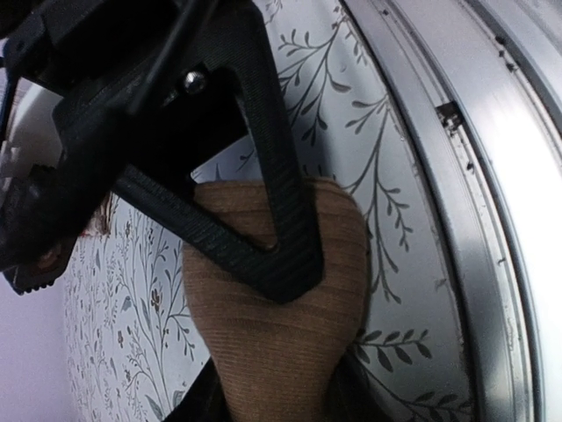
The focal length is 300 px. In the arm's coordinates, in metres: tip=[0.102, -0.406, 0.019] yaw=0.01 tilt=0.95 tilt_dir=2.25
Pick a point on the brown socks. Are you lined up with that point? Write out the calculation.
Brown socks: at (264, 370)
Where the gripper would land if it went straight down: (305, 350)
Offset right in the picture ≈ 0.013 m (measured parallel to the ground, though from here the point appears left of the landing spot)
Offset up in the picture ≈ 0.003 m
Picture right, in the arm's axes = (cos(yaw), sin(yaw)) = (cos(0.01), sin(0.01)) = (1.000, 0.010)
Picture up, in the arm's axes = (-sin(yaw), cos(yaw)) = (-0.010, 1.000)
Move = offset right × picture right + offset up × picture up = 0.013 × (1.000, 0.010) + 0.003 × (-0.010, 1.000) = (0.013, 0.003) m
Target = tip + move = (0.102, -0.406) + (0.013, 0.003) = (0.115, -0.403) m
Distance to move = √(0.013² + 0.003²) = 0.013 m
Lined up (within 0.02 m)? 0.013 < 0.02, so yes
